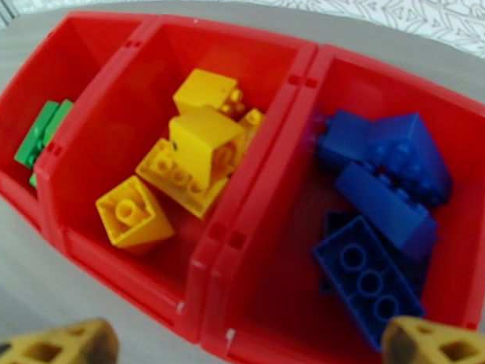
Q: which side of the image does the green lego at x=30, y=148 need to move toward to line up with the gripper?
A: right
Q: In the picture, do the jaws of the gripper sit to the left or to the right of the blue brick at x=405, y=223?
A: left
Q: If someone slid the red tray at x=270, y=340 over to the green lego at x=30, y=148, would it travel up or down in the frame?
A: up
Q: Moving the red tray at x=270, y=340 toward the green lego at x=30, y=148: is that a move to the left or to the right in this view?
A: left
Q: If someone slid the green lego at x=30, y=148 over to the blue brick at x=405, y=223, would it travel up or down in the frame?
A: down
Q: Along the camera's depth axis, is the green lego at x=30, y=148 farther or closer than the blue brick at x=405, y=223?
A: farther
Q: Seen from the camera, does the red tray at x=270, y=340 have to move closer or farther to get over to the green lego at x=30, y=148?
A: farther
